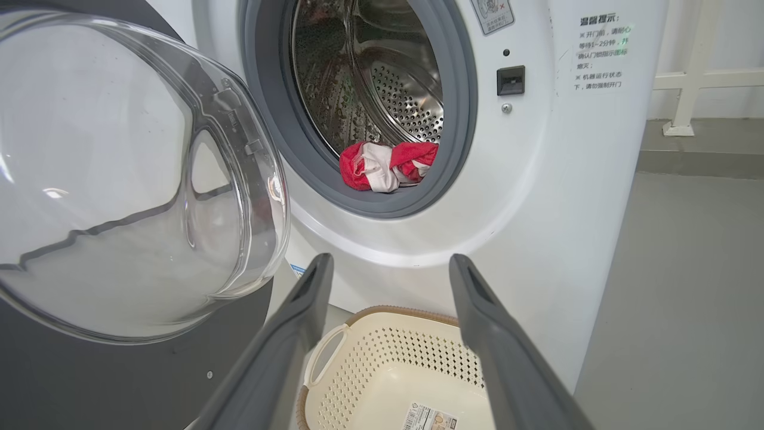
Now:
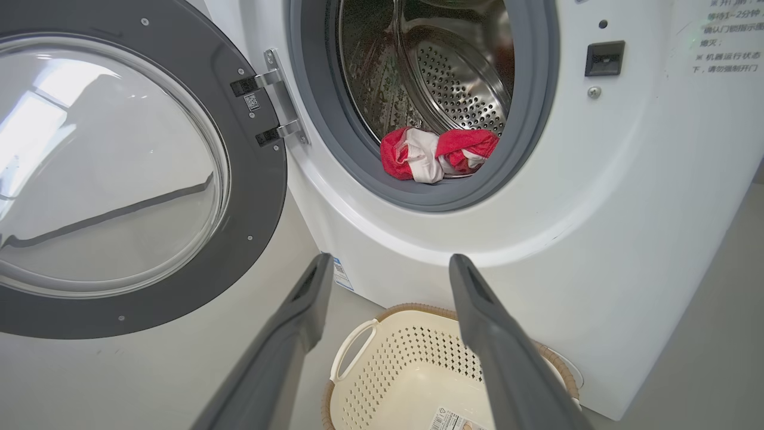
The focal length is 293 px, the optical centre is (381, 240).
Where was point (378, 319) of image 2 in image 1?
[348, 323]
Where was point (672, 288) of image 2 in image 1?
[590, 268]
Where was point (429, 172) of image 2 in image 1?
[385, 182]
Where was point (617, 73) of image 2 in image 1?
[522, 92]
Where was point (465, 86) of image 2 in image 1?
[418, 101]
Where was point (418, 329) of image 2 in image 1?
[387, 331]
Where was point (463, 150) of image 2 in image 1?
[413, 161]
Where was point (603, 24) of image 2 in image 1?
[506, 52]
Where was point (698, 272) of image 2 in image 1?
[606, 252]
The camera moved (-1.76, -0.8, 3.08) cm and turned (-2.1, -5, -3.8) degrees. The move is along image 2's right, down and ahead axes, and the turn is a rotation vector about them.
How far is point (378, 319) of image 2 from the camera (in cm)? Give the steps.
In image 1: (348, 323)
Lens distortion: small
Corrected for the turn = (348, 323) rotated by (2.1, 5, 3.8) degrees = (369, 310)
Parallax in x = 369 - 378 = -9 px, too small to triangulate
Depth ~ 48.0 cm
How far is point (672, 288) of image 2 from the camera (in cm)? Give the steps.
In image 1: (590, 268)
Lens distortion: too large to triangulate
Depth ~ 23.8 cm
